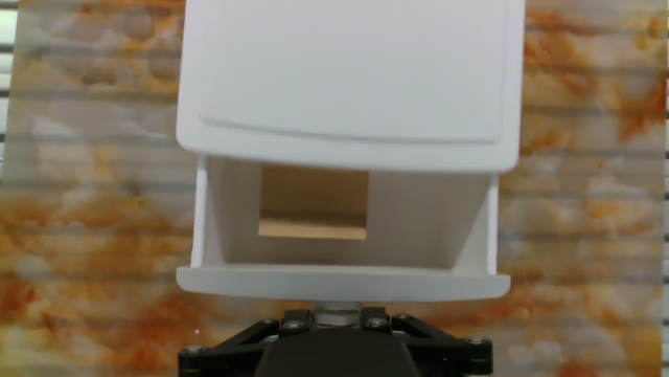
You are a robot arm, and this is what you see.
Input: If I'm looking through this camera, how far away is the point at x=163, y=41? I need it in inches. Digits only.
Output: 16.8
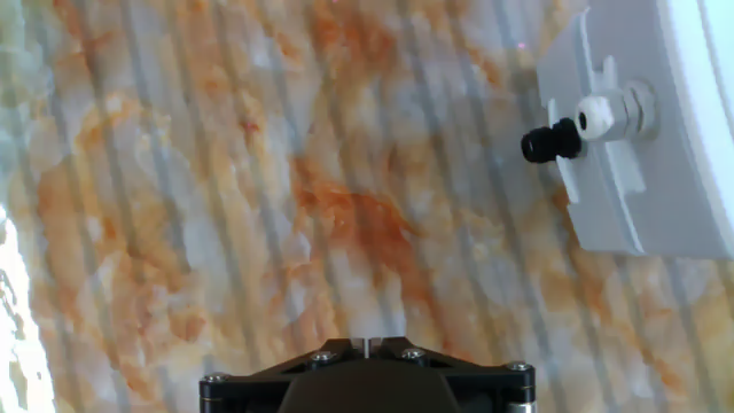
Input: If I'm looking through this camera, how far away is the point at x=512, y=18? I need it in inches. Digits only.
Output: 17.6
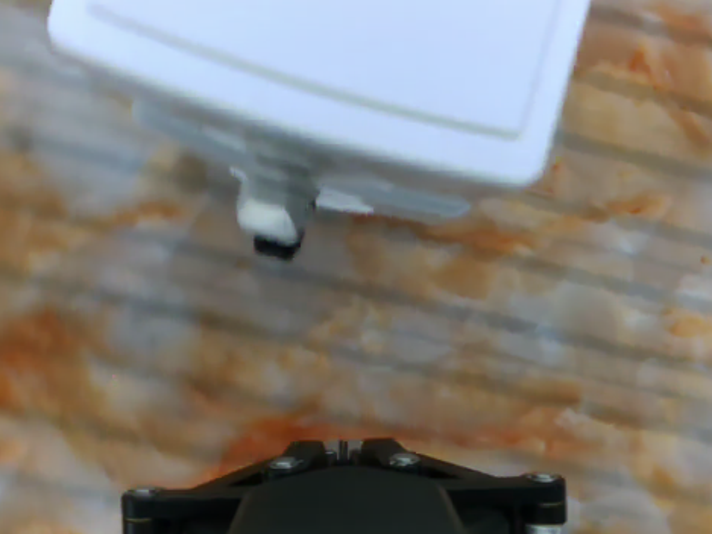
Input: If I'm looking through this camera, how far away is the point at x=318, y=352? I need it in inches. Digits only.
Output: 16.7
